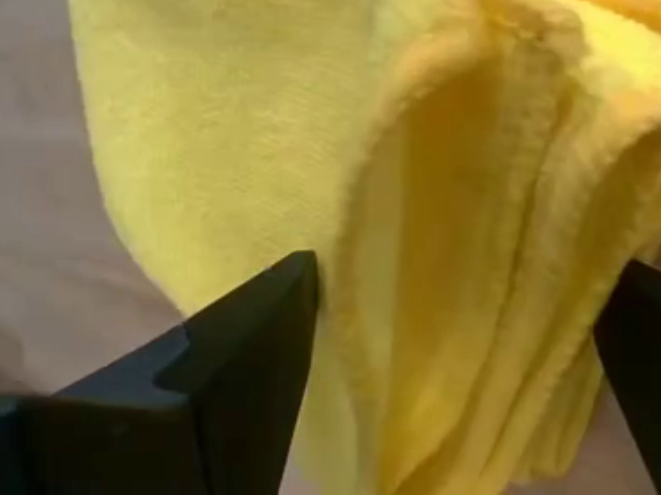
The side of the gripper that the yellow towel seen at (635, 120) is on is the right.
